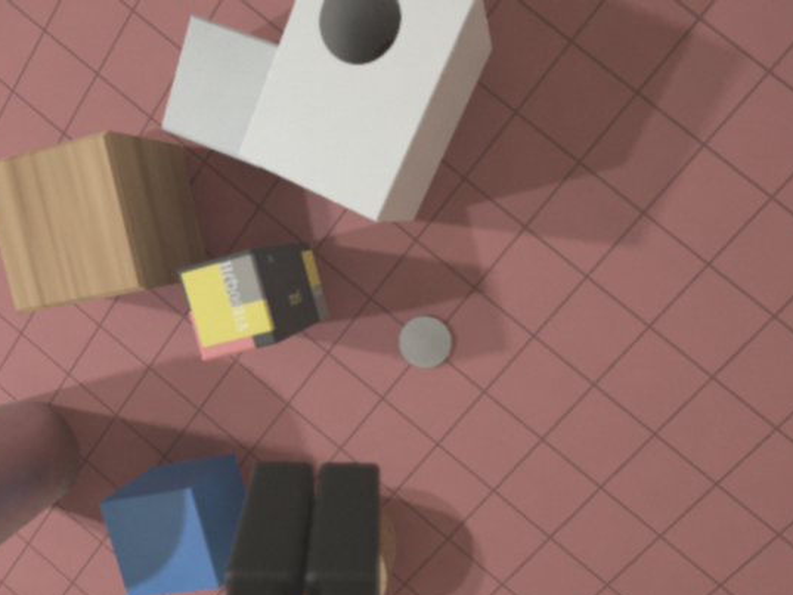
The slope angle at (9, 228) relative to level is 0°.
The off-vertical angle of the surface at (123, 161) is 1°.
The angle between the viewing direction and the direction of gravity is 12°.
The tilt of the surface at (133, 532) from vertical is 90°.
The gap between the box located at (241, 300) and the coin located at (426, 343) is 2.7cm.
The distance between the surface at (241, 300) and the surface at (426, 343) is 7.6cm.
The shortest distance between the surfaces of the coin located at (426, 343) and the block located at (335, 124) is 3.4cm.
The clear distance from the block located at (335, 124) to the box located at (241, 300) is 2.3cm.
